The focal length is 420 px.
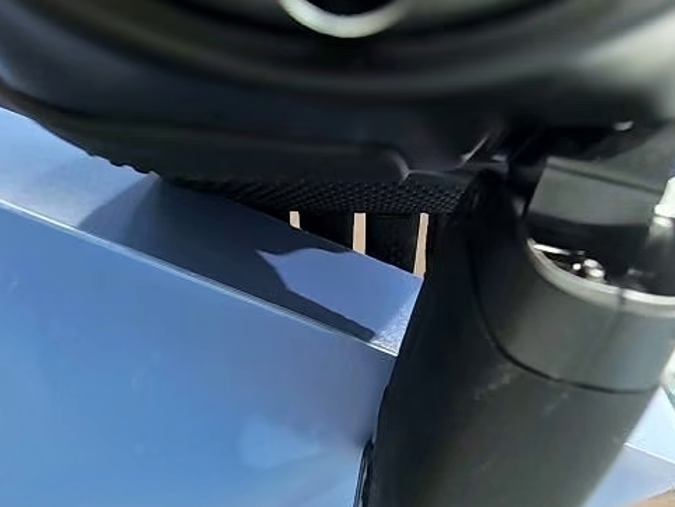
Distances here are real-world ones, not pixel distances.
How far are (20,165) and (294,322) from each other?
0.194 feet

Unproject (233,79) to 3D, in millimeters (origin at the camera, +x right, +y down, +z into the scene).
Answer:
(-11, -19, 49)

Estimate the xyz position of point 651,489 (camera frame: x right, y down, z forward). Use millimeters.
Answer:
(95, 72, 116)

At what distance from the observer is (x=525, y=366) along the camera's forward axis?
0.172ft

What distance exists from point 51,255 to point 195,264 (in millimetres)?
23

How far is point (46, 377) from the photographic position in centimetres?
9.3

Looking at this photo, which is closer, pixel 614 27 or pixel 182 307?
pixel 614 27

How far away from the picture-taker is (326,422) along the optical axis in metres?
0.097

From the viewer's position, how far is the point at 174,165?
0.062m

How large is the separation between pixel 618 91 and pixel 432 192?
41 millimetres

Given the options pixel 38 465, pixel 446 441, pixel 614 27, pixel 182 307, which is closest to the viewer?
pixel 614 27

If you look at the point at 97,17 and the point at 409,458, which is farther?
the point at 409,458

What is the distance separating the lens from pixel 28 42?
0.168ft

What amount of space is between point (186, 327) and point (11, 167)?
4.3 centimetres

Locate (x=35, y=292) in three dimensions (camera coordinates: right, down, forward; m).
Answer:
(-0.055, 0.007, 0.083)

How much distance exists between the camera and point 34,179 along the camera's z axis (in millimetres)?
85

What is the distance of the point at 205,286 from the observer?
0.081 m

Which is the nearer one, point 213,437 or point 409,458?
point 409,458

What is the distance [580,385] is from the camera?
0.169ft

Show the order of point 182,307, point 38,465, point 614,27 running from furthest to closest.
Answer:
point 38,465, point 182,307, point 614,27

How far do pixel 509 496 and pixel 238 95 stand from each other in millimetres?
69

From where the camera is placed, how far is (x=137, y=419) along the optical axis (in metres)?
0.099

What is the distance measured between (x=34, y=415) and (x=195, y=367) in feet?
0.137
